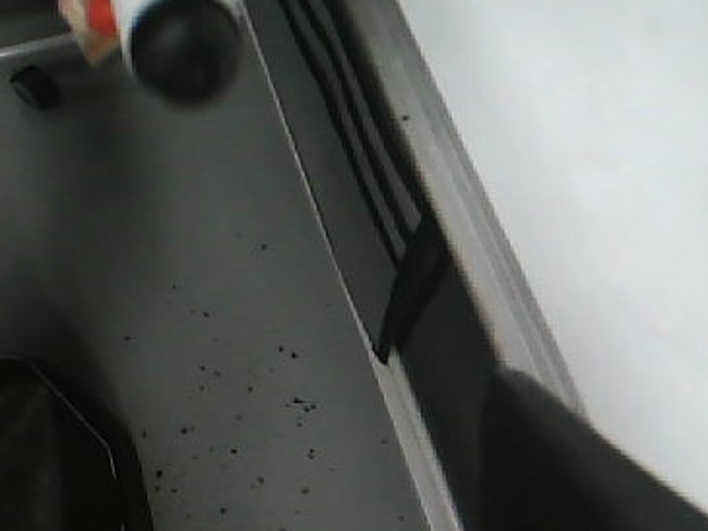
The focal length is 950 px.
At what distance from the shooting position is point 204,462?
1084 millimetres

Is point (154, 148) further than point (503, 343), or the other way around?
point (154, 148)

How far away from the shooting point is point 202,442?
1.09m

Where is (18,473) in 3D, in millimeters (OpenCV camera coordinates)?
(-33, 21, 93)

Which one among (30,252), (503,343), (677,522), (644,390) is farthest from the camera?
(30,252)

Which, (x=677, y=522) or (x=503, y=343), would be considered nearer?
(x=677, y=522)

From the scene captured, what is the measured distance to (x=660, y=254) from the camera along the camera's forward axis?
0.917ft

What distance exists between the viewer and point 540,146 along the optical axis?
306 millimetres

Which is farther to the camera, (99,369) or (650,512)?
(99,369)

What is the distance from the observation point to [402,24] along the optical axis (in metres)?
0.34

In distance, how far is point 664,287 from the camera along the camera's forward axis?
279mm

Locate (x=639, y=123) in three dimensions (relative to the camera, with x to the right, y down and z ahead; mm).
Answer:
(83, -42, 284)

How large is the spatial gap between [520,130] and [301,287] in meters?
0.87

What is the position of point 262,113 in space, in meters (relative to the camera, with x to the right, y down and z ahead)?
(-0.121, -0.203, 1.249)

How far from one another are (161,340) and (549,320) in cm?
88.2

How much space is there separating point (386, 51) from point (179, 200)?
88.6 cm

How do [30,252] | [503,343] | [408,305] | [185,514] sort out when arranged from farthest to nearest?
[30,252] > [185,514] > [408,305] > [503,343]

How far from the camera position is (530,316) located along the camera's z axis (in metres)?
0.31

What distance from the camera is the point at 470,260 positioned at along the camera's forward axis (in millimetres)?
318

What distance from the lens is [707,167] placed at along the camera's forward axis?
27.1cm

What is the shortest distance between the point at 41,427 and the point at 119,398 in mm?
1041

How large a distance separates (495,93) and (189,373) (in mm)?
858

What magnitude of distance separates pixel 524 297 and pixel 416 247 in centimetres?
20.4
